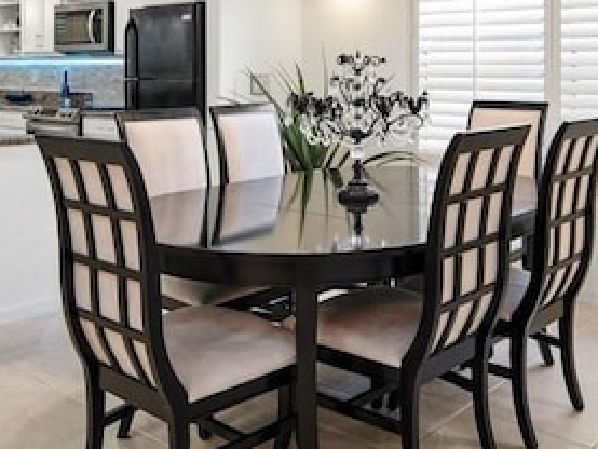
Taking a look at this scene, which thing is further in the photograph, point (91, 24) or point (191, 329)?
point (91, 24)

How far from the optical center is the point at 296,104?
112 inches

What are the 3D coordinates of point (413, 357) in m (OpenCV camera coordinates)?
(0.31, 0.35, 2.15)

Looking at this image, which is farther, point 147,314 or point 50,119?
point 50,119

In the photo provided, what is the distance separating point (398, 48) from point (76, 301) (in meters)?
3.10

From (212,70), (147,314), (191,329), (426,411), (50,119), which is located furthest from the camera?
(50,119)

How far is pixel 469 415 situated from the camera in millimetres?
2860

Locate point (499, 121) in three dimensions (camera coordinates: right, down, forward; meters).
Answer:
(0.92, -0.47, 3.52)

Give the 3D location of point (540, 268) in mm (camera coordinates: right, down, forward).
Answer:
(783, 134, 2561)

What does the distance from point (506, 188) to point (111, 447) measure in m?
1.50

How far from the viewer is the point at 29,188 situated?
3834mm

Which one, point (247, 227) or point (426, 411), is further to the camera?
point (426, 411)

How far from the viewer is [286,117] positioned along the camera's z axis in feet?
15.5

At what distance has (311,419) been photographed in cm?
212

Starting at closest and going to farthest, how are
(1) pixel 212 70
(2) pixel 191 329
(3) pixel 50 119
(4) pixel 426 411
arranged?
(2) pixel 191 329 < (4) pixel 426 411 < (1) pixel 212 70 < (3) pixel 50 119

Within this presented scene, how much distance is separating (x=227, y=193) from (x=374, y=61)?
2.44 ft

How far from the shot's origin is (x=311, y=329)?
6.83ft

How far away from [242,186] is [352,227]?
0.87 metres

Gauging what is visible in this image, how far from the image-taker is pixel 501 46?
426cm

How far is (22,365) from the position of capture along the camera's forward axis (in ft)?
10.9

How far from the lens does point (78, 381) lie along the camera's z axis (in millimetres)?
3170

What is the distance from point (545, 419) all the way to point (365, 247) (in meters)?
1.17

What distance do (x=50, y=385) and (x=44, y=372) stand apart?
0.47 feet
